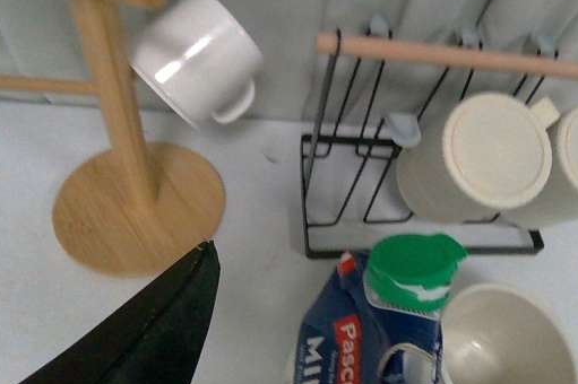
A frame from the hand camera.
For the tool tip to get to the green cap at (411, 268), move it 11 mm to the right, 45 mm down and 38 mm forward.
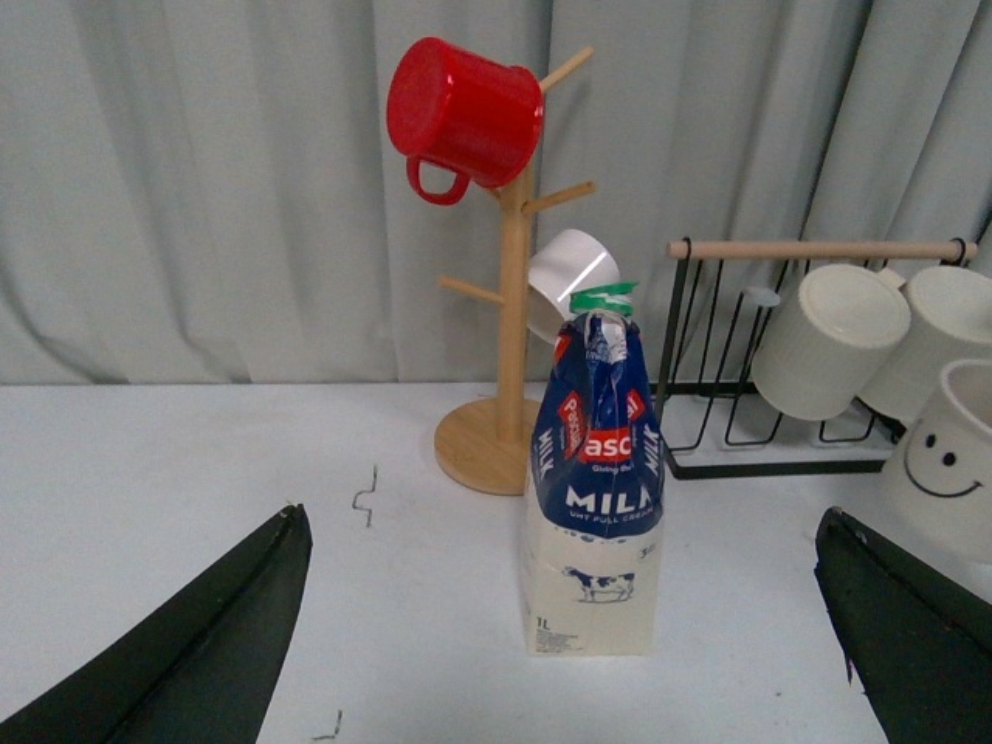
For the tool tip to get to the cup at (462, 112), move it 27 mm to the left, 28 mm up and 291 mm forward.
